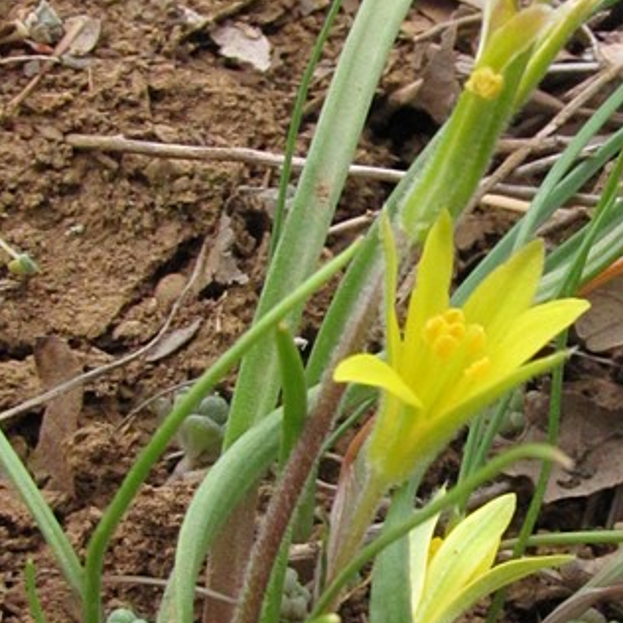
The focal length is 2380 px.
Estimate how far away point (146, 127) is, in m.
0.266
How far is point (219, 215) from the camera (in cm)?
26.4
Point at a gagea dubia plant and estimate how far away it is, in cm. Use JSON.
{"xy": [347, 547], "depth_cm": 19.9}
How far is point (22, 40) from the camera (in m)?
0.272
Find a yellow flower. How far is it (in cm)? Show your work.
Pixel: (452, 351)
Opposite edges: (369, 460), (541, 243)
Size in the image = √((541 − 369)² + (460 − 243)²) = 277 px
Actual size ≈ 2.2 cm
Distance from the camera = focal length × actual size ÷ size in the image = 2380 × 2.2 ÷ 277 = 18.9 cm
